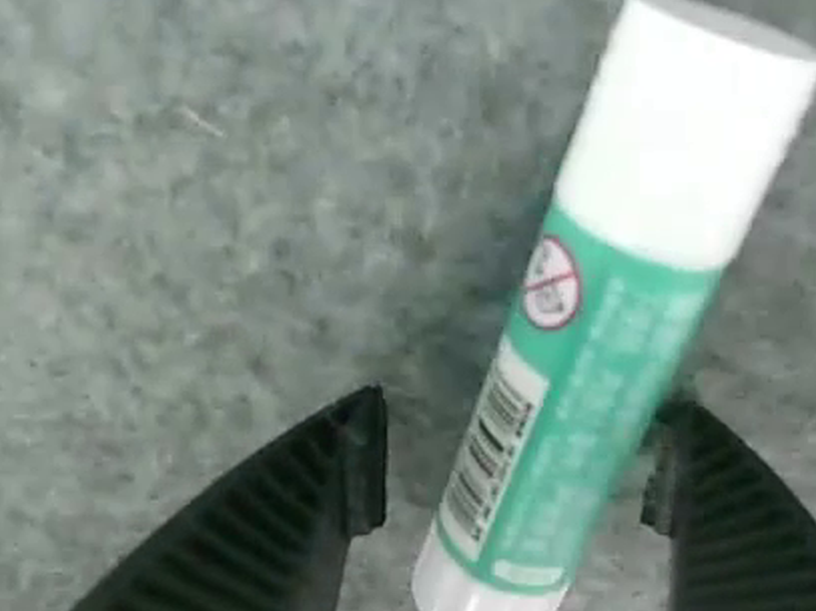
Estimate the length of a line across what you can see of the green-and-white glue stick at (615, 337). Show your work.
Real size ≈ 1.9 cm
Endpoints: (515, 298), (679, 363)
Size in the image = √((679 - 515)² + (363 - 298)²) = 176 px
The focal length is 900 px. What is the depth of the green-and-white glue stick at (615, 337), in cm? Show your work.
Depth = focal length × real size / size in the image = 900 × 1.9 / 176 = 9.7 cm
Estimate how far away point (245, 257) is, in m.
0.113
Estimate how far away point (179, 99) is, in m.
0.104
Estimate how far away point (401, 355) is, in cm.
11.8
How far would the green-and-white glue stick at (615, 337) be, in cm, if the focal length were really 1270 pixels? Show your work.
Depth = focal length × real size / size in the image = 1270 × 1.9 / 176 = 13.7 cm
